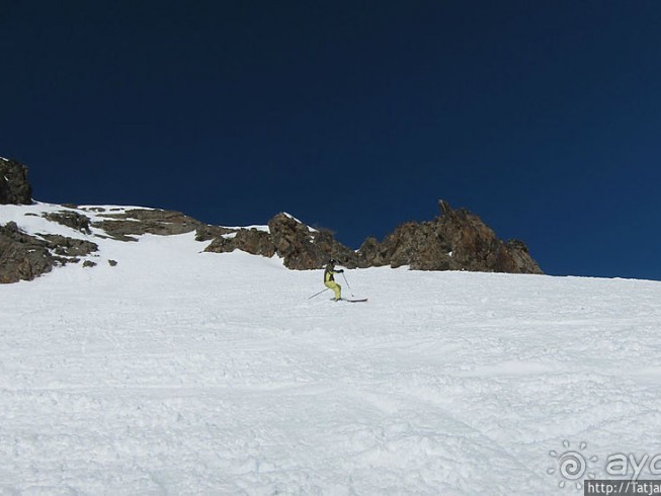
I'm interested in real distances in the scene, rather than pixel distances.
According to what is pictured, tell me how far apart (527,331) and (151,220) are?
210 feet

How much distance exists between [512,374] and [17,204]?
2705 inches

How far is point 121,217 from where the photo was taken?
67169 mm

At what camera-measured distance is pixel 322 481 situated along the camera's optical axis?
474cm

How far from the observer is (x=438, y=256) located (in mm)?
41876

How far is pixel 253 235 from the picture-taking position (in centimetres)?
5058

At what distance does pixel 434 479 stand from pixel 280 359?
5.43 m

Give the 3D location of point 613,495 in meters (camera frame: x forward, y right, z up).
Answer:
(4.25, 2.67, -2.33)

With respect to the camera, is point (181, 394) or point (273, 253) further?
point (273, 253)

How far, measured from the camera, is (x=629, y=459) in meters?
4.69

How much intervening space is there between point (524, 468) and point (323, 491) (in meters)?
2.11

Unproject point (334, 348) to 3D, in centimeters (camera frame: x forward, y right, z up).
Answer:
(1055, 10, -234)

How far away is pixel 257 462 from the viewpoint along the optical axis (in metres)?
5.21

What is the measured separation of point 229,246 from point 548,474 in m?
46.9

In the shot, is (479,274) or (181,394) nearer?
(181,394)

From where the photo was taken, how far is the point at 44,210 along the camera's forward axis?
56.7m

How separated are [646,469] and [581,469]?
609 millimetres

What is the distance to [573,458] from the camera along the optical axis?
4.80m

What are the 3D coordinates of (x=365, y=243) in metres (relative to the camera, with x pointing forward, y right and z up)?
(52.78, 4.15, 0.52)

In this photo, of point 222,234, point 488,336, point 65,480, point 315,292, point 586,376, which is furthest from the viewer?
point 222,234

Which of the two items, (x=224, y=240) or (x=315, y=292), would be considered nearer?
(x=315, y=292)

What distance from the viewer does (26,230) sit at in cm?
4393

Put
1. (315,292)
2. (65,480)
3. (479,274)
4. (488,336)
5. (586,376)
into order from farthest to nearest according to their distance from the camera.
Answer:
(479,274), (315,292), (488,336), (586,376), (65,480)
